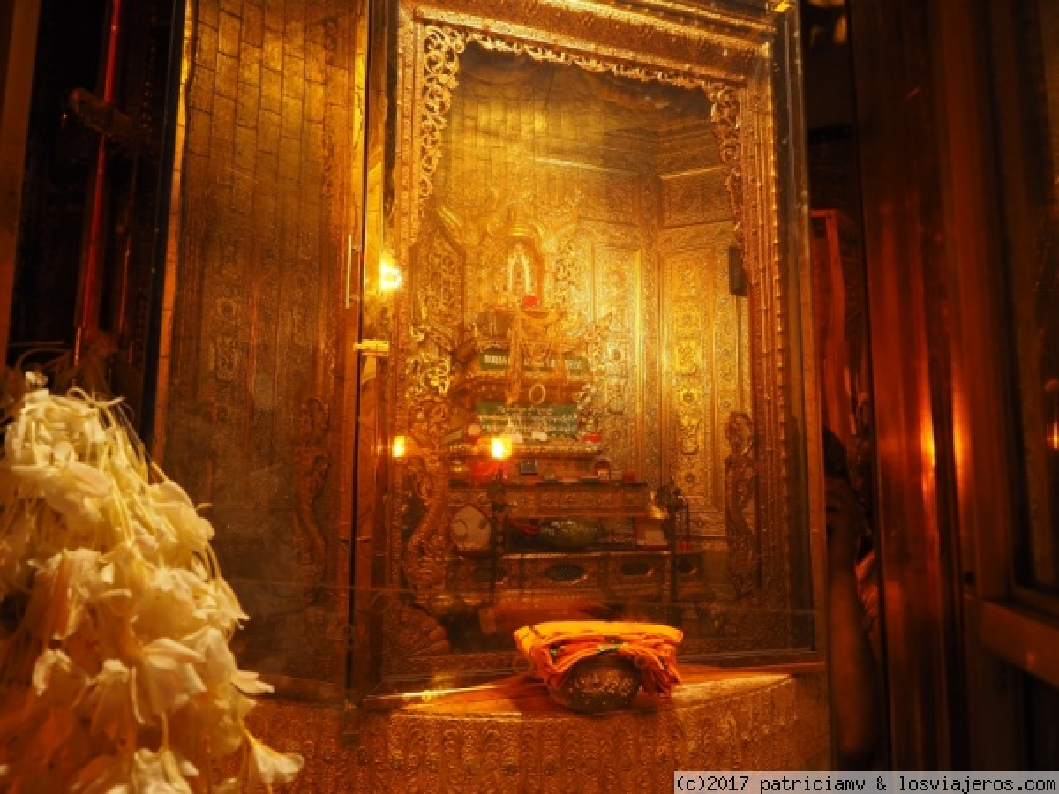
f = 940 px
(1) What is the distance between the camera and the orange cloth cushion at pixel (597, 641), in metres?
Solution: Approximately 1.834 metres.
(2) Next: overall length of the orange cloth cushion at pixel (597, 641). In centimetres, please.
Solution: 31.0 centimetres, roughly.
